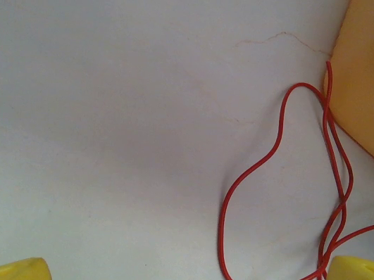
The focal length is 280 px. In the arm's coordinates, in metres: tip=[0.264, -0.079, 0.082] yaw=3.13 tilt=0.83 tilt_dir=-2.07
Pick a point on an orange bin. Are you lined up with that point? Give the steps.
Orange bin: pixel (370, 84)
Going straight down, the gripper lands at: (132, 260)
Offset right in the image ≈ 0.162 m
Offset up in the image ≈ 0.120 m
Image right, in the arm's axes = (cos(yaw), sin(yaw)) = (cos(3.13), sin(3.13)) = (-1.000, 0.012)
Image up, in the arm's axes = (-sin(yaw), cos(yaw)) = (-0.012, -1.000)
Move = offset right × image right + offset up × image up = 0.162 × (-1.000, 0.012) + 0.120 × (-0.012, -1.000) = (-0.163, -0.118) m
New position = tip + move = (0.264, -0.079) + (-0.163, -0.118) = (0.101, -0.197) m
Distance to move = √((-0.163)² + (-0.118)²) = 0.201 m
Lined up (within 0.02 m)? 0.201 ≥ 0.02, so no
